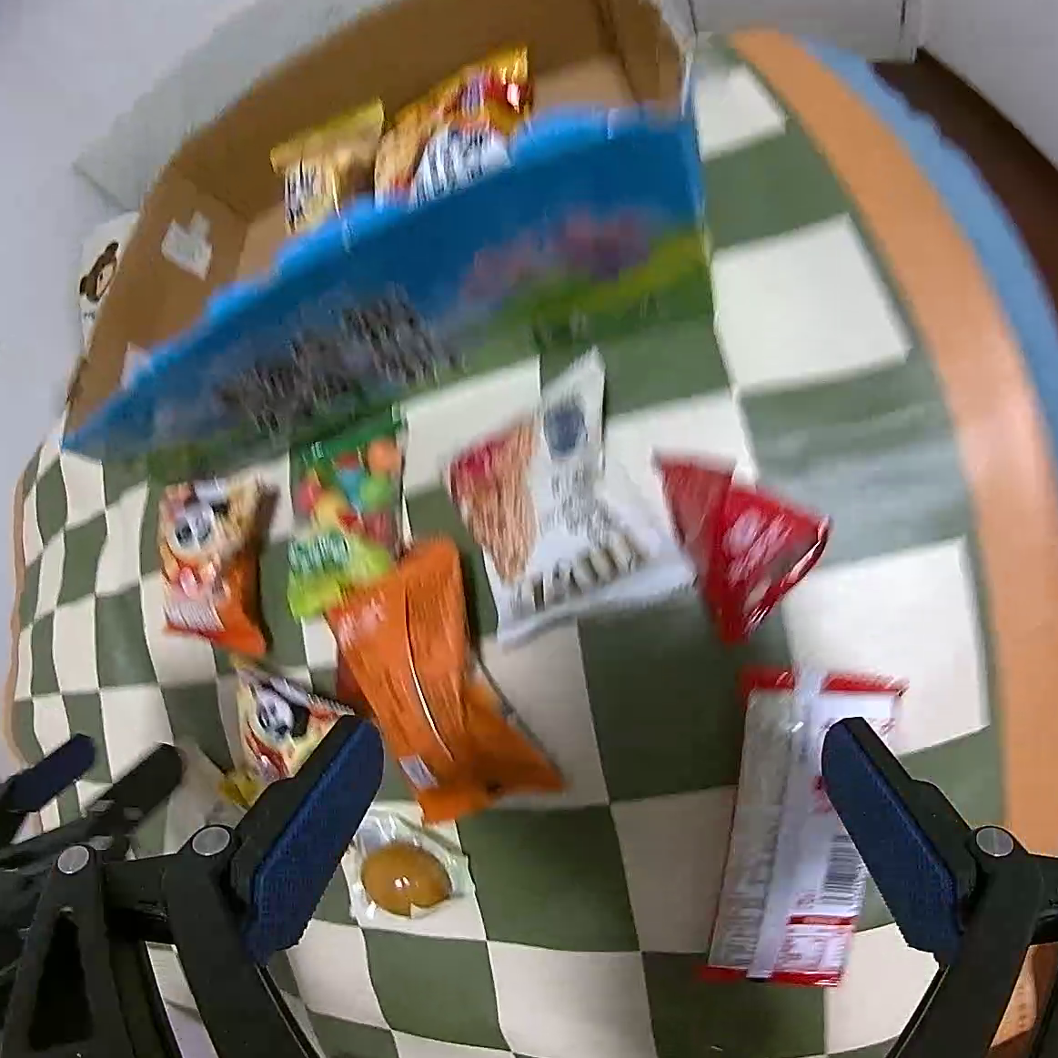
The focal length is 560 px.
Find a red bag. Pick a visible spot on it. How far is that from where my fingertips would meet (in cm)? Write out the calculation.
Where the fingertips would meet: at (605, 717), depth ≈ 12.9 cm
Red bag: at (750, 538), depth ≈ 18.8 cm
Forward = object depth - fingertip depth = 18.8 - 12.9 = 5.9 cm
Right of the fingertips ≈ 5.0 cm
Down from the fingertips ≈ -4.5 cm
Distance = √(forward² + right² + down²) = √(5.9² + 5.0² + (-4.5)²) = 8.9 cm
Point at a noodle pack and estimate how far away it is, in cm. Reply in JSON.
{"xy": [459, 128], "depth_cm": 23.4}
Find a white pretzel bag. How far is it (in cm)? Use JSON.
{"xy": [569, 501], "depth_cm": 20.2}
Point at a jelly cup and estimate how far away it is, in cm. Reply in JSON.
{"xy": [405, 875], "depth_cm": 22.6}
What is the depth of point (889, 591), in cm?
19.0
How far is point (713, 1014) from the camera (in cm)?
19.2
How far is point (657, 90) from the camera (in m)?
0.188
